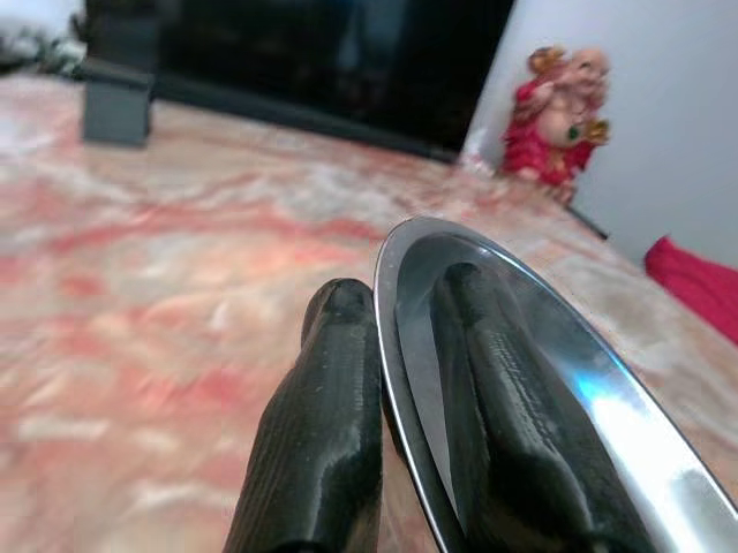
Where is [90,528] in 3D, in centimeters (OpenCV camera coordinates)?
(-11.4, 10.0, 18.7)

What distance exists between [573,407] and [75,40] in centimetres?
160.2

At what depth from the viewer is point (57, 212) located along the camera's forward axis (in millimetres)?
378

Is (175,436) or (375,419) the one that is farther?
(175,436)

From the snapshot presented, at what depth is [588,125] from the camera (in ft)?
4.478

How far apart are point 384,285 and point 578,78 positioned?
4.750 ft

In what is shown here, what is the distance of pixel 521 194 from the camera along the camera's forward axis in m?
0.827

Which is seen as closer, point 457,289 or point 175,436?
point 457,289

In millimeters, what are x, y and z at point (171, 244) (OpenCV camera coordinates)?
(-166, -27, 380)

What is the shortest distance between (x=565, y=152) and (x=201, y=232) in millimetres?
1279

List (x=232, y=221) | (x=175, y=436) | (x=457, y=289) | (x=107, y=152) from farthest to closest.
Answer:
(x=107, y=152) > (x=232, y=221) > (x=175, y=436) > (x=457, y=289)

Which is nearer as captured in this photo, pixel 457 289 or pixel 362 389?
pixel 362 389

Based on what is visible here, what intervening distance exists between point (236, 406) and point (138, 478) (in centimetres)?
6.0

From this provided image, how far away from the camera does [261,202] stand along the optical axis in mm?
498

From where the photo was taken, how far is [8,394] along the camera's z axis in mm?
227

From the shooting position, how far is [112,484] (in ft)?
0.666

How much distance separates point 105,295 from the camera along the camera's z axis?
0.306 meters

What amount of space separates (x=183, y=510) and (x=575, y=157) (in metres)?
1.496

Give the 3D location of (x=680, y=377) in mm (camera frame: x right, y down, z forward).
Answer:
(277, 90, 425)

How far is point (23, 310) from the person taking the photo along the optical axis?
0.276 metres

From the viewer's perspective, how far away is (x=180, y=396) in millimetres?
252

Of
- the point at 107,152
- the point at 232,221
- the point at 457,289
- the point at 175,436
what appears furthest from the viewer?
the point at 107,152

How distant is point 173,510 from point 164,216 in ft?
0.940
